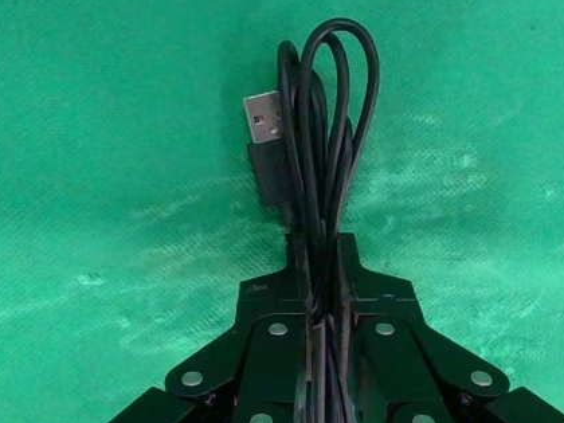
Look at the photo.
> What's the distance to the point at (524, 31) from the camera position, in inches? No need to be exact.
7in.
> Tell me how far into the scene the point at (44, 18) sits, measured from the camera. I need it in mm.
158mm.
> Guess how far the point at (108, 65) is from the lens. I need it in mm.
Somewhere near 162mm.
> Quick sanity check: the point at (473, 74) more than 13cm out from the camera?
Yes.
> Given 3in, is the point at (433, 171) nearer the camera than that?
No.
